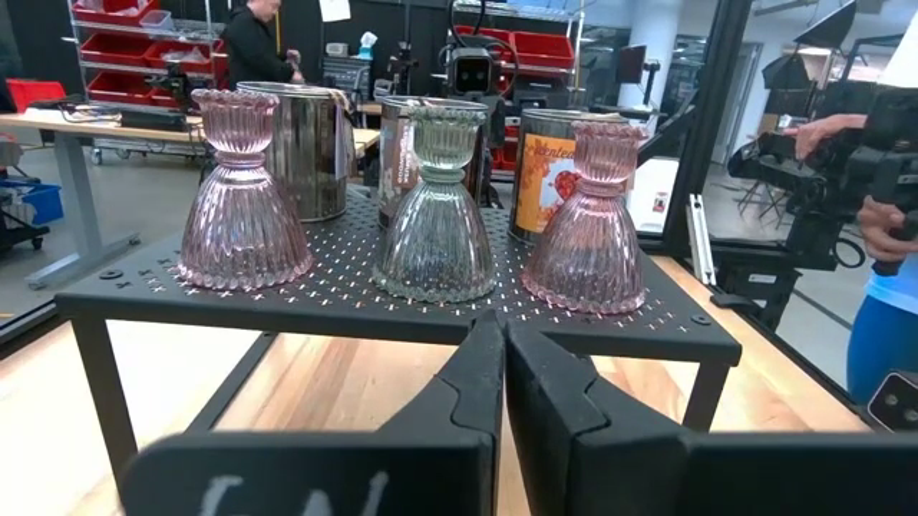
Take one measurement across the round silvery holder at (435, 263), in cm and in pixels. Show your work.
Physical size ≈ 9.2 cm
Edges: (433, 106), (433, 301)
Apparent size = 301 - 106 = 195 px
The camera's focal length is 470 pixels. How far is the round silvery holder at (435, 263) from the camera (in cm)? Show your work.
Distance = focal length × physical size / apparent size = 470 × 9.2 / 195 = 22.2 cm
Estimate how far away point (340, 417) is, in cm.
34.3
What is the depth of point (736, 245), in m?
0.785
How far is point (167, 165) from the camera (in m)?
4.396
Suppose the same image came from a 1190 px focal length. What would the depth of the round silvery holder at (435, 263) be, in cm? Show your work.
Distance = focal length × physical size / apparent size = 1190 × 9.2 / 195 = 56.1 cm
